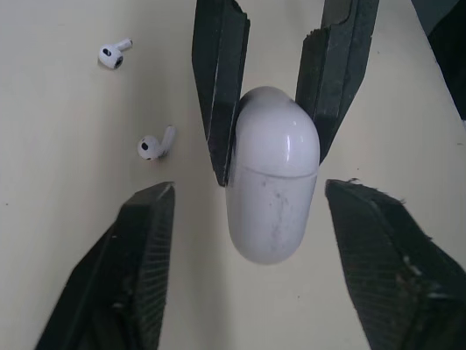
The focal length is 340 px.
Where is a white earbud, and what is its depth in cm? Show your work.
Location: (149, 147)
Edge pixels: (139, 153), (174, 137)
Apparent span = sqrt((174 - 139)^2 + (153 - 137)^2) = 38 px
Physical span: about 2.4 cm
Distance from the camera = focal length * physical span / apparent span = 340 * 2.4 / 38 = 21.5 cm
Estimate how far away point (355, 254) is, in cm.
7.8
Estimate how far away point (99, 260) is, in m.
0.066
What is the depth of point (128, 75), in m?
0.241
